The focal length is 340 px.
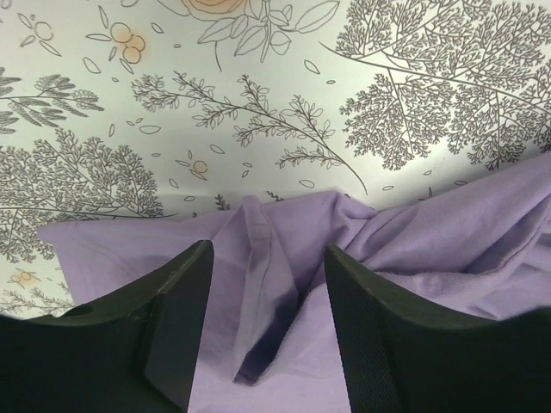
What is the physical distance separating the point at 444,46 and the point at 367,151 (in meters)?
0.056

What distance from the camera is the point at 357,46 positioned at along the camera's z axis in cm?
14.9

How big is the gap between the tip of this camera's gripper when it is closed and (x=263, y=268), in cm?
1.8

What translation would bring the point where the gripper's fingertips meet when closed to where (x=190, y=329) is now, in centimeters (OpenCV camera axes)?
(-2.5, 2.3, -3.4)

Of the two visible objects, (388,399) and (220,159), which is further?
(220,159)

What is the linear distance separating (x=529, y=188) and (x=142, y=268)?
212 mm

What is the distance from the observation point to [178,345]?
101 mm

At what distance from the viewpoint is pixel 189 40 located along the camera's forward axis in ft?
0.501

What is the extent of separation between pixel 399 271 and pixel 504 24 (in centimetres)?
12.0

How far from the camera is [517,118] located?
6.27 inches

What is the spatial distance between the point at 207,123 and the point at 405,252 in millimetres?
119

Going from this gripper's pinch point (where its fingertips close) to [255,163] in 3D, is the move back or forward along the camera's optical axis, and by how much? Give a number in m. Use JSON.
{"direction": "forward", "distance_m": 0.031}

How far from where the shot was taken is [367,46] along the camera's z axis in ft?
0.489

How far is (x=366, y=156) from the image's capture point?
174 mm

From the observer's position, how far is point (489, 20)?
141 mm

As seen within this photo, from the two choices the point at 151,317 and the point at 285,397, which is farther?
the point at 285,397

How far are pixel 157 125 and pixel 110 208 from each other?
62 mm

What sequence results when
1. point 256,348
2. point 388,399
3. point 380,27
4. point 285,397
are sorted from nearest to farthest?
point 388,399, point 380,27, point 256,348, point 285,397

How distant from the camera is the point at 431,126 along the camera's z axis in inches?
6.45

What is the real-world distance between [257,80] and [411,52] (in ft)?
0.230

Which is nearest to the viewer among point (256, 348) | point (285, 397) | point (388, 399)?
point (388, 399)

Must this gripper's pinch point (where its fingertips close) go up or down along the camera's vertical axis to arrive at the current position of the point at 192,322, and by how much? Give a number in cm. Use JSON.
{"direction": "down", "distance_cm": 2.1}

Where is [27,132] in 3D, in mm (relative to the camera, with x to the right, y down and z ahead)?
(-130, -41, 180)

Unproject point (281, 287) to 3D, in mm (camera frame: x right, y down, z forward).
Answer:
(6, 41, 177)

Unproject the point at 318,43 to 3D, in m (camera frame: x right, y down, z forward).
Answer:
(0.022, -0.074, 0.150)

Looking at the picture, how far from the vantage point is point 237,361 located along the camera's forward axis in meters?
0.156

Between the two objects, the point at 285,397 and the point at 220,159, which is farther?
the point at 285,397
